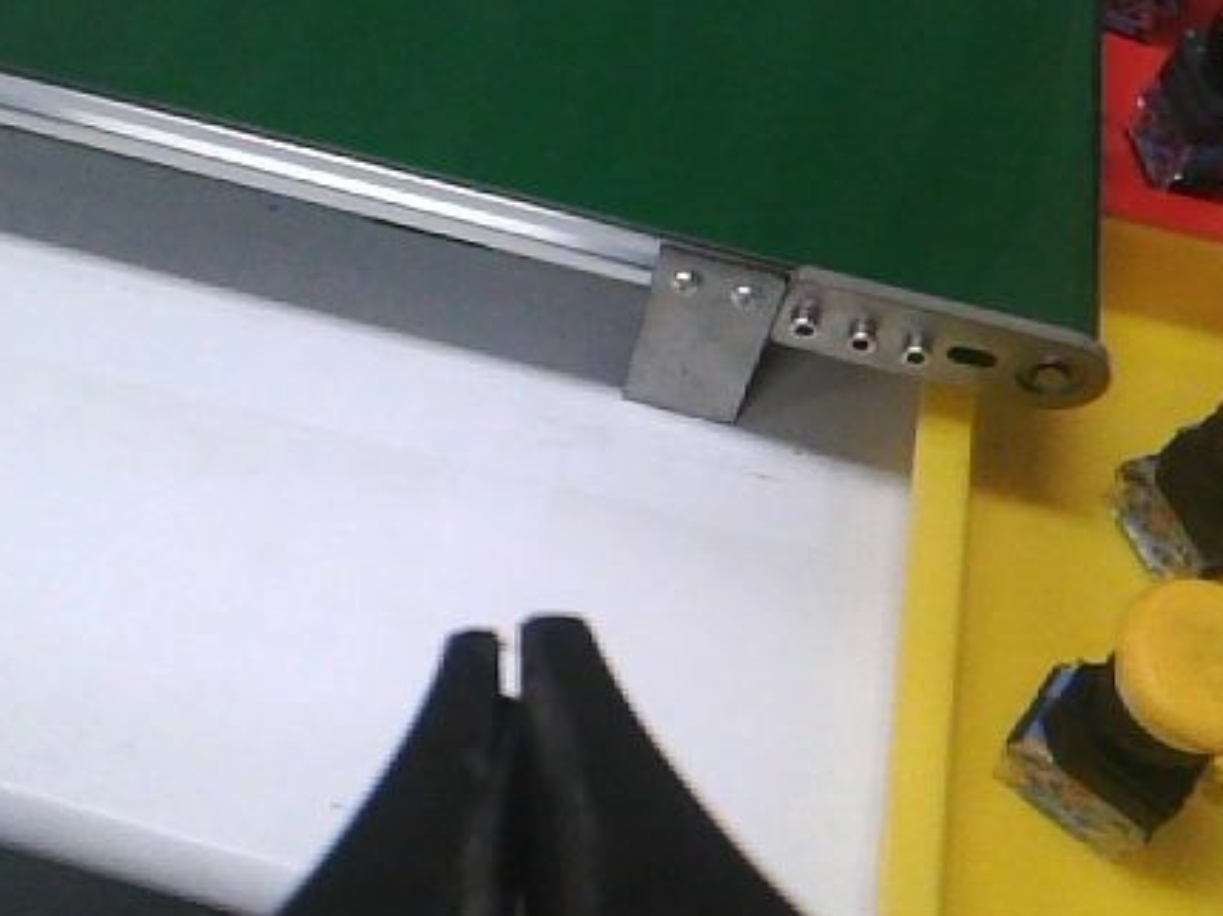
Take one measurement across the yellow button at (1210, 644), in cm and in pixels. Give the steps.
Physical span: about 3.5 cm
Endpoints: (1210, 584), (1210, 752)
Span in the image = 752 - 584 = 168 px
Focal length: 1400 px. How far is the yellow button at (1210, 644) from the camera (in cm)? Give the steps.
Depth = focal length * physical span / span in the image = 1400 * 3.5 / 168 = 29.2 cm
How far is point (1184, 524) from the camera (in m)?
0.364
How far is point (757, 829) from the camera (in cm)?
33.6
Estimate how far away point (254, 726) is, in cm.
33.9
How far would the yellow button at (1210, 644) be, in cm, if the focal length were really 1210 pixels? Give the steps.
Depth = focal length * physical span / span in the image = 1210 * 3.5 / 168 = 25.2 cm
